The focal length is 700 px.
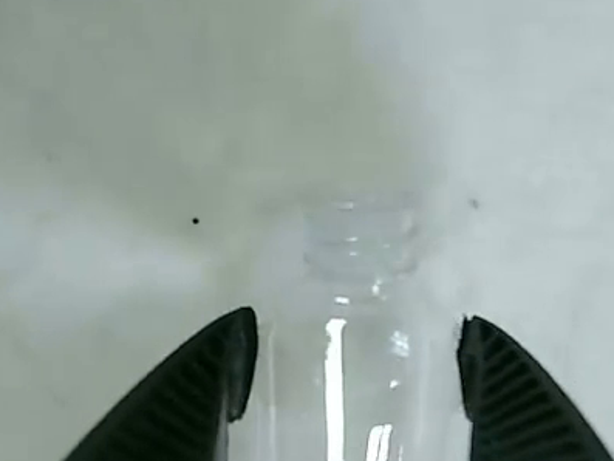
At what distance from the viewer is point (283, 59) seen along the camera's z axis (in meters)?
0.140

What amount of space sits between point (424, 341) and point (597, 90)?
2.57 inches

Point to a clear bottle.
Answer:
[354, 415]

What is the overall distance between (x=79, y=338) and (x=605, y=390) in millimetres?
125

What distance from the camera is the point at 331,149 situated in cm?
14.6

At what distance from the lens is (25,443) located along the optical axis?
6.68 inches

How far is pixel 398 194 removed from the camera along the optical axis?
14.9 centimetres

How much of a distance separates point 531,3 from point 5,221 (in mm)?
116

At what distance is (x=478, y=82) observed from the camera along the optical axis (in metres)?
0.141

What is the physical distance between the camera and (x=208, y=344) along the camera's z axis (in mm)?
125

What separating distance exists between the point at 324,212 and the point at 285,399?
0.045 meters

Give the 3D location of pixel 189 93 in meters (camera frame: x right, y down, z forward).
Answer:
(-0.023, -0.027, 0.142)

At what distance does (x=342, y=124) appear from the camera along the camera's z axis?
5.68 inches

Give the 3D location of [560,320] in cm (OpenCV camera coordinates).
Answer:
(6.0, 2.1, 15.9)

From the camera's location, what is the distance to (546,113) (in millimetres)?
143
